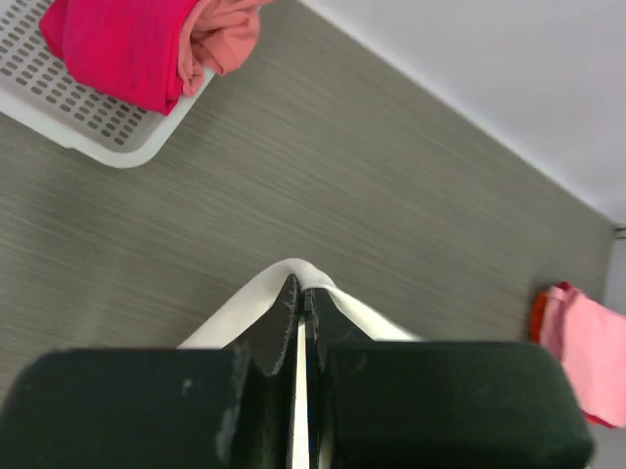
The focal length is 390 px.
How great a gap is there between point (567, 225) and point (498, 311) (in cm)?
27.4

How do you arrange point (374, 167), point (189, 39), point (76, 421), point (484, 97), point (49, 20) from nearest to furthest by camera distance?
point (76, 421) → point (189, 39) → point (49, 20) → point (374, 167) → point (484, 97)

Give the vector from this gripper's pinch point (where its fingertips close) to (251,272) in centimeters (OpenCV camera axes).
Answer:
(-7.8, 2.8, 35.3)

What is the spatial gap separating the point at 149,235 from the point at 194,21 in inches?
9.41

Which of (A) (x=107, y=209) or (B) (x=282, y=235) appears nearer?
(A) (x=107, y=209)

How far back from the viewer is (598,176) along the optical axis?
0.746m

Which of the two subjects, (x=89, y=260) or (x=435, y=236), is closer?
(x=89, y=260)

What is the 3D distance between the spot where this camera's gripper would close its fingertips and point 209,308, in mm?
357

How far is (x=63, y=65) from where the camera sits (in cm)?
42.6

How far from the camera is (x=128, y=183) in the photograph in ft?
1.478

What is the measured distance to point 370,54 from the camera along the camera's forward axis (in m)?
0.613

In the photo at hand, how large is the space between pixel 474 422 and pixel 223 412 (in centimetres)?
2.0

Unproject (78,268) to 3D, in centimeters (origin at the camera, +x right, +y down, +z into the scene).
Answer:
(-26.0, 3.5, 42.1)

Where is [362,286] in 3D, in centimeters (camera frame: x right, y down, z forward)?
(7.2, 7.4, 56.9)

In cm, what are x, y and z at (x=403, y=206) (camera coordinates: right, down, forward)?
(14.3, -4.8, 61.2)

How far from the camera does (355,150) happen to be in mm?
584

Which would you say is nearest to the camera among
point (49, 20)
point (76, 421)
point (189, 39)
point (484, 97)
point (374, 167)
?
point (76, 421)

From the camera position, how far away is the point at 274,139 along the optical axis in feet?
1.743

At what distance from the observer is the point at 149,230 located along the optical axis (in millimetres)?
455

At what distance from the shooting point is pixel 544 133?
0.681 meters

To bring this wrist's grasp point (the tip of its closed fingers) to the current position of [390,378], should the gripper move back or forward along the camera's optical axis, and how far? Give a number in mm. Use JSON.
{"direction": "back", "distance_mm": 117}

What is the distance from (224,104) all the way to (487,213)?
488 mm

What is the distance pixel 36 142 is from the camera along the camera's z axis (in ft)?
1.365

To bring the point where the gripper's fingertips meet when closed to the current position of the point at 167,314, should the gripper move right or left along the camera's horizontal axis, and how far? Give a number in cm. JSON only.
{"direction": "left", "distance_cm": 17.1}

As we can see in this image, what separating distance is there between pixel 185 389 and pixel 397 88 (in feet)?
2.192

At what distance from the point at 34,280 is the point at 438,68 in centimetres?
63.4
